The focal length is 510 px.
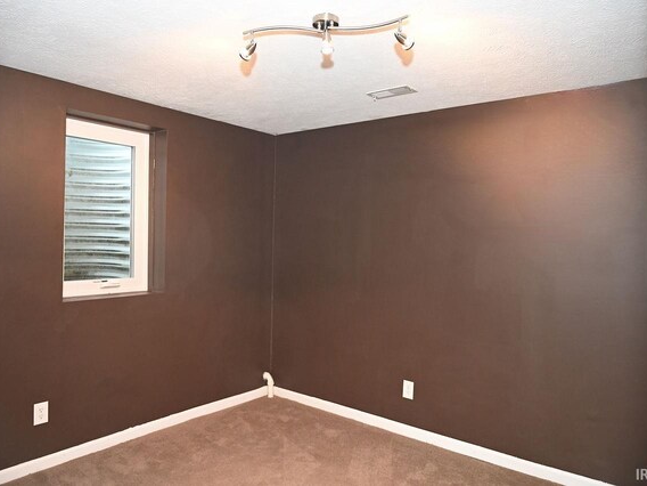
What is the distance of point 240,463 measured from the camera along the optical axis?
2.96 m

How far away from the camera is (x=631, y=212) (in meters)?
2.63

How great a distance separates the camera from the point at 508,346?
3023 mm

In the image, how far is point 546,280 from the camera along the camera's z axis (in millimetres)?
2895

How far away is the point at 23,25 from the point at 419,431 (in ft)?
10.2

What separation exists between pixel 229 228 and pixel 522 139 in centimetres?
211

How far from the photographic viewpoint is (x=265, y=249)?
4.13 m

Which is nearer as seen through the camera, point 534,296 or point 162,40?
point 162,40

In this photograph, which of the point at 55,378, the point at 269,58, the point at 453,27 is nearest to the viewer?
the point at 453,27

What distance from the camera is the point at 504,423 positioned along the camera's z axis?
9.95 ft

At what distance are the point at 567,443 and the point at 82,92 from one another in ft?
11.0

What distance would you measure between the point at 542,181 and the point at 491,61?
844mm

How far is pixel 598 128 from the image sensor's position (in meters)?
2.73

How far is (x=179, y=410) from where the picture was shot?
11.5ft

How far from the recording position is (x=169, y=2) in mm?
1862

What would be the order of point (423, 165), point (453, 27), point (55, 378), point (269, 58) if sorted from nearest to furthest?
point (453, 27)
point (269, 58)
point (55, 378)
point (423, 165)

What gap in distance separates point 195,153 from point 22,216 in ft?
4.01

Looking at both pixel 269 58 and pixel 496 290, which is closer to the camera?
pixel 269 58

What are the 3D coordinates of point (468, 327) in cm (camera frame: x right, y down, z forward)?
(90, 53, 318)

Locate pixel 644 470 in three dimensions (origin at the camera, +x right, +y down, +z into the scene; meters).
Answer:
(1.62, 1.15, 2.61)

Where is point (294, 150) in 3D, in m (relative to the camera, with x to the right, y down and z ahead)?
(-0.23, -0.74, 4.05)

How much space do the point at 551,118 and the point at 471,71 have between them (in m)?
0.65

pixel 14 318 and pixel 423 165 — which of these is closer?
pixel 14 318
